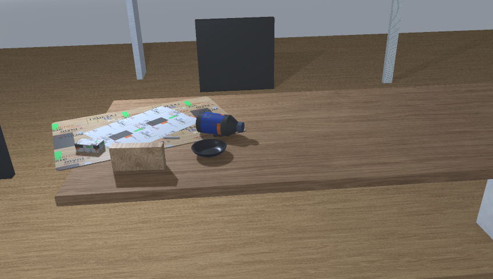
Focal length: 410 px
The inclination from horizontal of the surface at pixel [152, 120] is 0°.
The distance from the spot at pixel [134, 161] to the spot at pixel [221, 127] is 26.9 cm.
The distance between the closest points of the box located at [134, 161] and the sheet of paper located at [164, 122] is 6.1 cm.
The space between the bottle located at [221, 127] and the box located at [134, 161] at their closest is 17.8 cm.
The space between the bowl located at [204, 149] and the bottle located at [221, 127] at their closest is 4.4 cm.
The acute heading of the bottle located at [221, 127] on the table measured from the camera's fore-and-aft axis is 69°.
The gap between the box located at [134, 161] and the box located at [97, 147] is 9.6 cm.
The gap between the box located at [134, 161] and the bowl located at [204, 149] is 7.3 cm.
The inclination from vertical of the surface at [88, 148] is 0°.
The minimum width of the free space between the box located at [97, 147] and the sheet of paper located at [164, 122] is 0.6 cm.
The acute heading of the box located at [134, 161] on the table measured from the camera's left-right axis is 1°.
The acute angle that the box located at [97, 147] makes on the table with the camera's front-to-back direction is 79°.
